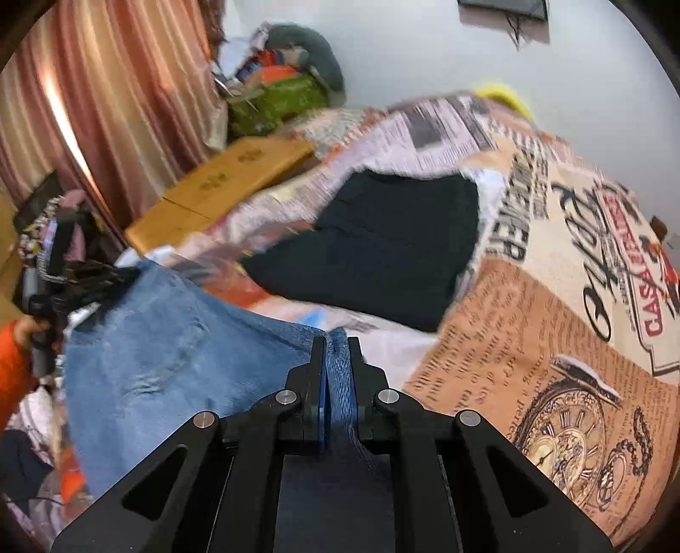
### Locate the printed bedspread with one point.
531,340

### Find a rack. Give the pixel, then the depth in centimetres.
I don't see a rack.

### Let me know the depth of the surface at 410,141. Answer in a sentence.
In camera coordinates, the surface at 410,141 has a depth of 42.0 cm.

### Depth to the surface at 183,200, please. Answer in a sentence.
The depth of the surface at 183,200 is 57.4 cm.

